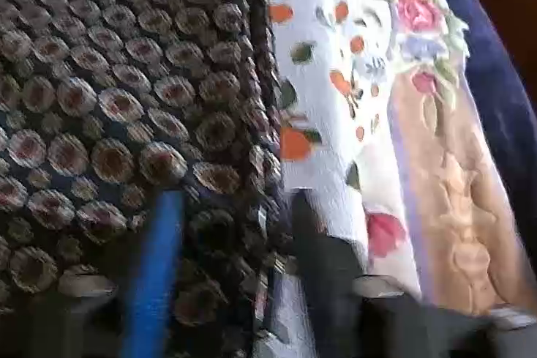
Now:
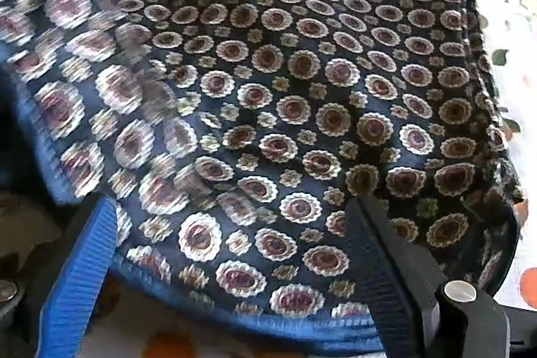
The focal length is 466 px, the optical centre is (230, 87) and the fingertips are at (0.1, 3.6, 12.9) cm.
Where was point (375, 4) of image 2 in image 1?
[140, 12]
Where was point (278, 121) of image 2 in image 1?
[9, 165]
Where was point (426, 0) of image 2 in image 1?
out of view
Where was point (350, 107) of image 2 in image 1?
[85, 137]
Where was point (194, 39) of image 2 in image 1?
out of view
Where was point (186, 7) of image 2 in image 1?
out of view
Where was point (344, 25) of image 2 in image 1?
[92, 42]
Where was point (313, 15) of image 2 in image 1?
[57, 35]
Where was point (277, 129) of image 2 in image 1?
[7, 173]
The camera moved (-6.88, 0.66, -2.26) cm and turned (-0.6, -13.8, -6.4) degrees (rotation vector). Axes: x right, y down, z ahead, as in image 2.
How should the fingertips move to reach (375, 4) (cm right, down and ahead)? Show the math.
In image 1: (140, 12)
Lens distortion: too large to triangulate
Depth ≈ 26.5 cm
Right of the camera ≈ 8.7 cm
Down from the camera ≈ -4.9 cm
From the fingertips = (right, down, depth) - fingertips = (8.7, -4.9, 26.5) - (0.1, 3.6, 12.9) = (8.6, -8.5, 13.6) cm
Between the fingers? no
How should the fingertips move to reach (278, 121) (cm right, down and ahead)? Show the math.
In image 1: (9, 165)
Lens distortion: too large to triangulate
Depth ≈ 21.1 cm
Right of the camera = (x - centre x) · depth / focal length = (278 - 230) · 21.1 / 466 = 2.2 cm
Down from the camera = (y - centre y) · depth / focal length = (121 - 87) · 21.1 / 466 = 1.5 cm
From the fingertips = (right, down, depth) - fingertips = (2.2, 1.5, 21.1) - (0.1, 3.6, 12.9) = (2.1, -2.1, 8.2) cm
Between the fingers? no
